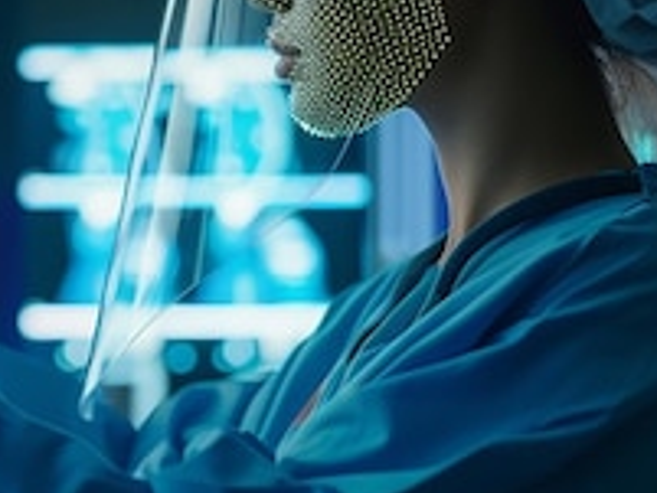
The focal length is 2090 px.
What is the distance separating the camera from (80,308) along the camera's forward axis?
3.27 meters

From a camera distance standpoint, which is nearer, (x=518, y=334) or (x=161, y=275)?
(x=518, y=334)

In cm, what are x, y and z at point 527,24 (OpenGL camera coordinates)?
(13, 15, -143)

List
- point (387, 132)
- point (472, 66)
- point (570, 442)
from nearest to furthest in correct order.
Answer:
point (570, 442) < point (472, 66) < point (387, 132)

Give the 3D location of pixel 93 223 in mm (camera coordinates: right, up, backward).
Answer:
(-377, 36, -3357)

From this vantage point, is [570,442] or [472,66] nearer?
[570,442]

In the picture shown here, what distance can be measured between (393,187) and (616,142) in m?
1.77

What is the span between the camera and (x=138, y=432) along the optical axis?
1.72m

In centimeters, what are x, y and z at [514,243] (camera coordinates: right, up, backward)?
(12, 0, -138)

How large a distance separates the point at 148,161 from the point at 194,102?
55 mm

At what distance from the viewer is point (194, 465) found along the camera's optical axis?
116 cm

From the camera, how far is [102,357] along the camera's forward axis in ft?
4.87

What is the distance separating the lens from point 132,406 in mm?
3404

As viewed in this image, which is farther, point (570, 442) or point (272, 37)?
point (272, 37)

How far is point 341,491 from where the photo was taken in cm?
114

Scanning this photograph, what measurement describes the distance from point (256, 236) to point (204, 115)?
121mm

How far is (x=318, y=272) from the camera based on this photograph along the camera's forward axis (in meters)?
3.52

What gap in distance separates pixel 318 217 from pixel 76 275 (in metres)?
0.43

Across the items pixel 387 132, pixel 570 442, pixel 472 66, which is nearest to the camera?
pixel 570 442

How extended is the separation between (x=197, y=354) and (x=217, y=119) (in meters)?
1.95

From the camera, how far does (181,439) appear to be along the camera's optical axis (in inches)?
65.5

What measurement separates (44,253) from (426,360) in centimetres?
212

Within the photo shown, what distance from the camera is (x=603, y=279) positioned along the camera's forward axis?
1.26 m
